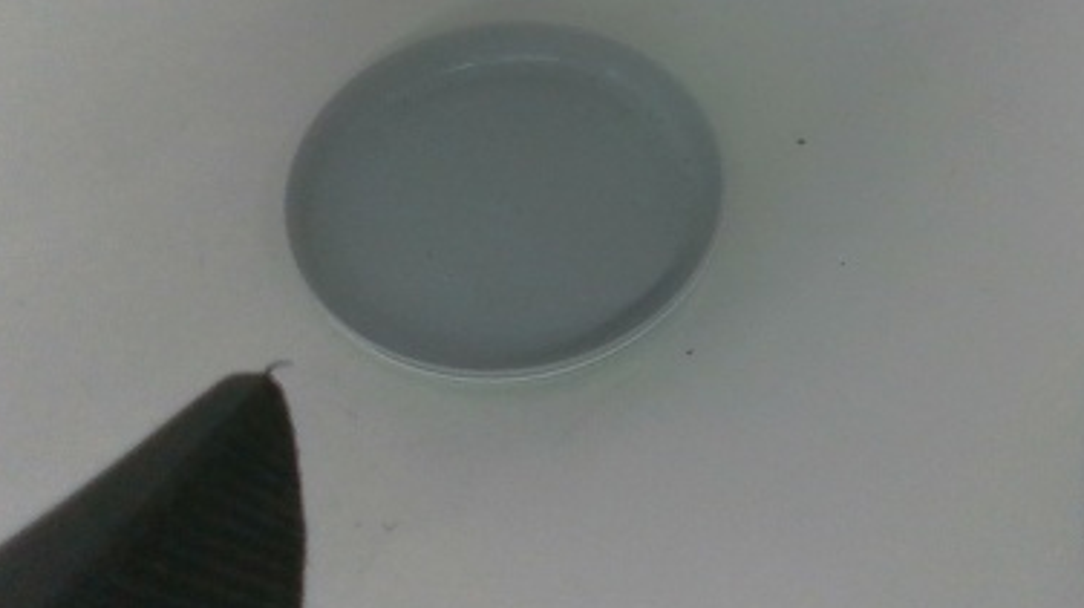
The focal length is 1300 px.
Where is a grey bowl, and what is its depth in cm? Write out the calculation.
Pixel: (508, 165)
Opposite edges: (286, 200), (719, 200)
Apparent span = 719 - 286 = 433 px
Real span ≈ 19.1 cm
Depth = focal length · real span / apparent span = 1300 · 19.1 / 433 = 57.3 cm
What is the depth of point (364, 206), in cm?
58.9
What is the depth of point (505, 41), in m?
0.641
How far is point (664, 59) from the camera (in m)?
0.647
